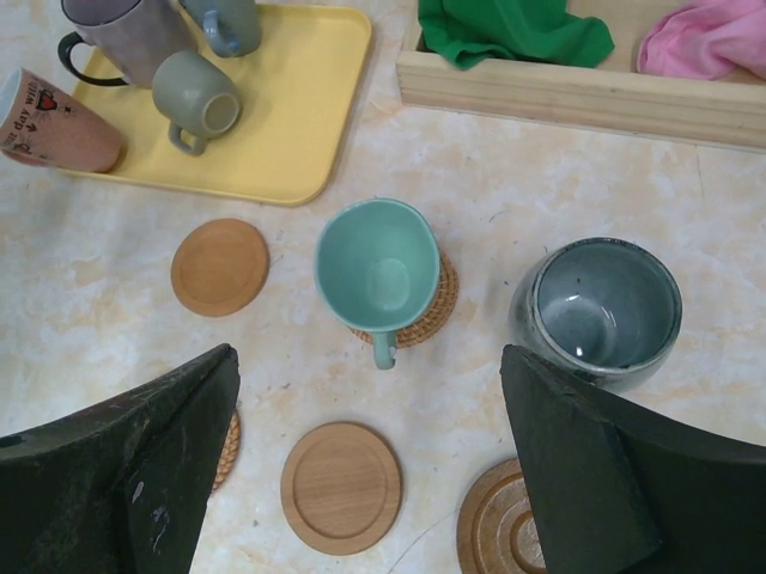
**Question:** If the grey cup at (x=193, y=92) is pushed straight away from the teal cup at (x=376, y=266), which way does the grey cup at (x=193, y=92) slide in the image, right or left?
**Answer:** Left.

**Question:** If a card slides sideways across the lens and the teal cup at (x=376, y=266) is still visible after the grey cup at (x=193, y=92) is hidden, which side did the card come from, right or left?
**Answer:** Left.

